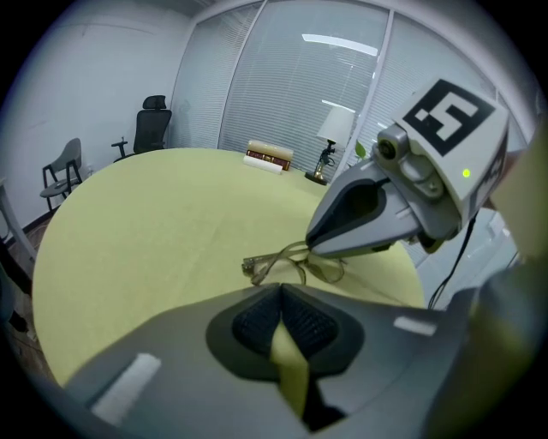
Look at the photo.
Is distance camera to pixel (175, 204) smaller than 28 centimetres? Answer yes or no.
Yes.
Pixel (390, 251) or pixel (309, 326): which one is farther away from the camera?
Pixel (390, 251).
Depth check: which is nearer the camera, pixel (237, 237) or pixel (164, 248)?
Pixel (164, 248).
